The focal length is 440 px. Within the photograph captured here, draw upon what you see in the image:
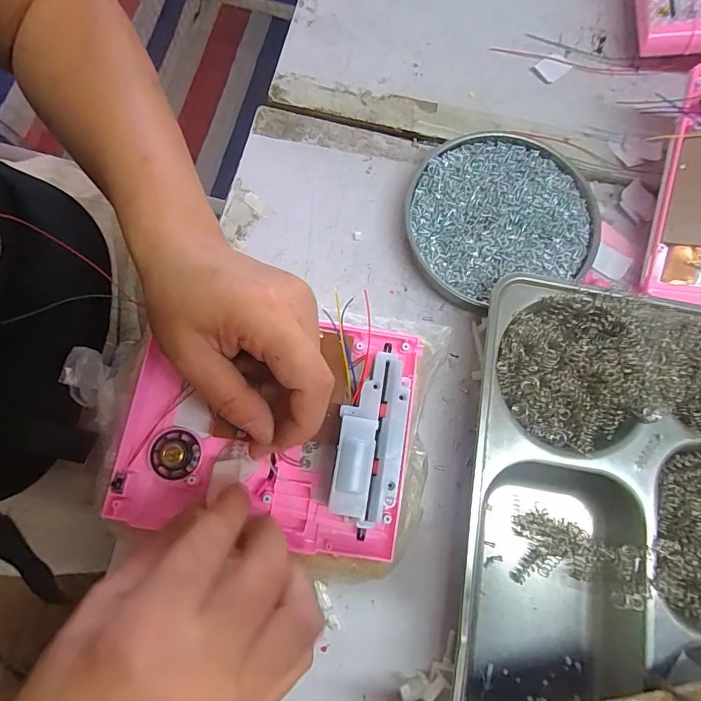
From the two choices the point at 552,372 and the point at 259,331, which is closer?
the point at 259,331

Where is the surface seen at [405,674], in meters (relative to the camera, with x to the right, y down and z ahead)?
(0.033, 0.198, 0.270)

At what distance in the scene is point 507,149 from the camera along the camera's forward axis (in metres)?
0.331

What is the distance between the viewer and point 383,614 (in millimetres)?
279

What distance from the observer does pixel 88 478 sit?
364 mm

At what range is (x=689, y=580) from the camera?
0.827 feet

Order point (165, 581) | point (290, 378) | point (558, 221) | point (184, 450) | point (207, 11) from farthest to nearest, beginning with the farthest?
point (207, 11), point (558, 221), point (184, 450), point (290, 378), point (165, 581)

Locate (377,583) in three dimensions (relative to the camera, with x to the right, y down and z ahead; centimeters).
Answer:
(1.8, 14.9, 28.4)

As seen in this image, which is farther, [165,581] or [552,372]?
[552,372]

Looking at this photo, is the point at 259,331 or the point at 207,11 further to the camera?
the point at 207,11

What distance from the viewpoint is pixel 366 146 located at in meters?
0.351

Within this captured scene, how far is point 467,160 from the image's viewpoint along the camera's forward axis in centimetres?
32.7

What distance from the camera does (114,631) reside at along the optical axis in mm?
150

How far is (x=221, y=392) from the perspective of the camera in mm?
210

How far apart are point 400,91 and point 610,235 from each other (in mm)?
199

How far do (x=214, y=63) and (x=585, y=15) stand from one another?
1.191 m

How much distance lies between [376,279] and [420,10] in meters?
0.245

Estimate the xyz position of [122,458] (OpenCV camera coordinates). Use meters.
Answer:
(-0.132, 0.063, 0.256)

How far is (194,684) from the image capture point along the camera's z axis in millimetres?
149

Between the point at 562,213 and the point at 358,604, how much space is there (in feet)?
0.988

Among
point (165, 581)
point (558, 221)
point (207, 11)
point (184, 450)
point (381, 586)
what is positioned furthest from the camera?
point (207, 11)

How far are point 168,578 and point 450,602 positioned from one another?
191mm

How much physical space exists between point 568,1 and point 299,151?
27.0 cm
